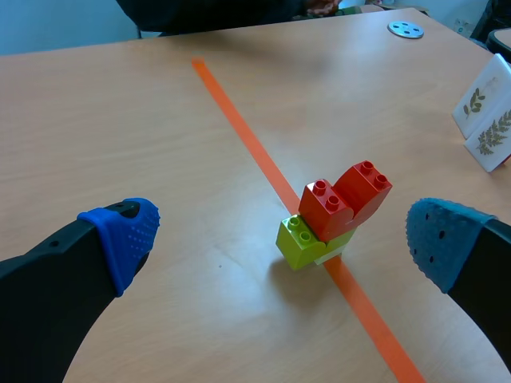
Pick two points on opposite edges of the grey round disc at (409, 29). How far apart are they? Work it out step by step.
Actual size ≈ 7.0 cm
Edge pixels: (387, 27), (423, 31)
Size in the image = √((423 - 387)² + (31 - 27)²) = 36 px
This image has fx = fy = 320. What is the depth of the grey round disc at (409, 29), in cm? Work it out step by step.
Depth = focal length · actual size / size in the image = 320 · 7.0 / 36 = 62.2 cm
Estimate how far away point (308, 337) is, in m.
0.251
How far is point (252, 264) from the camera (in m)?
0.284
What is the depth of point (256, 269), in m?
0.282
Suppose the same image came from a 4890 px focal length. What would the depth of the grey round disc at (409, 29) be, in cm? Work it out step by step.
Depth = focal length · actual size / size in the image = 4890 · 7.0 / 36 = 950.8 cm
